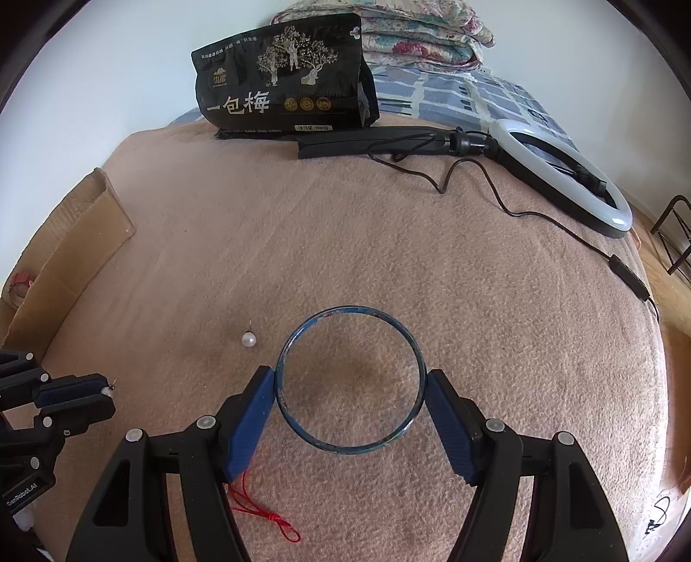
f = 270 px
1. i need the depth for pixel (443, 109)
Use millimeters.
373
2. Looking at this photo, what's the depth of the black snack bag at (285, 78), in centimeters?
20.7
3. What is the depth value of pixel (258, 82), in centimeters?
21.7
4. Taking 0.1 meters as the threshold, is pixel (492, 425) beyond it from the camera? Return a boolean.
false
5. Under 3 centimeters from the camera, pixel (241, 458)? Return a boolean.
false
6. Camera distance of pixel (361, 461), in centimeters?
11.3
